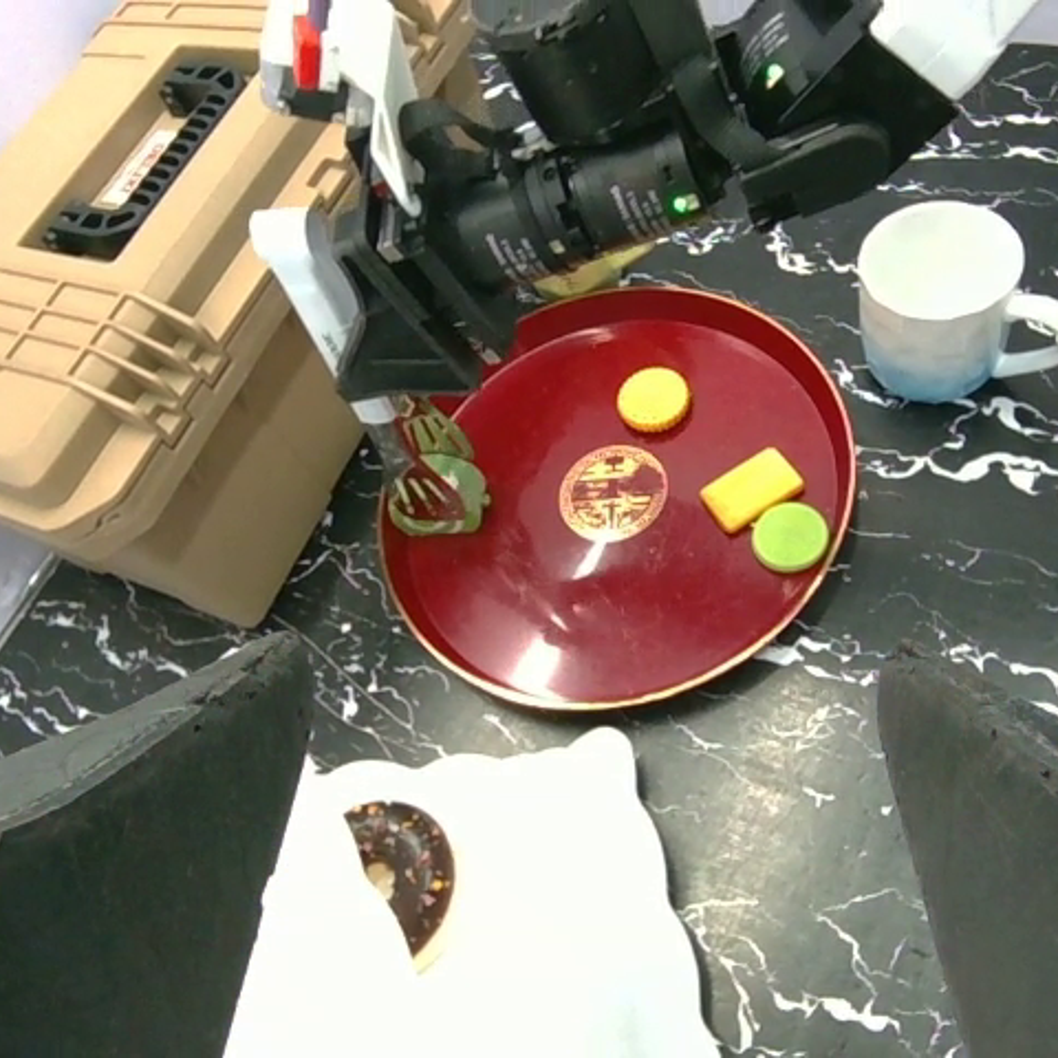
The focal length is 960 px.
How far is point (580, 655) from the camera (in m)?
0.564
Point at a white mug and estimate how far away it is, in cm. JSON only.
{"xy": [944, 303], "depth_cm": 52.5}
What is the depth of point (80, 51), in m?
0.660
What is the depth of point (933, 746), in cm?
12.4
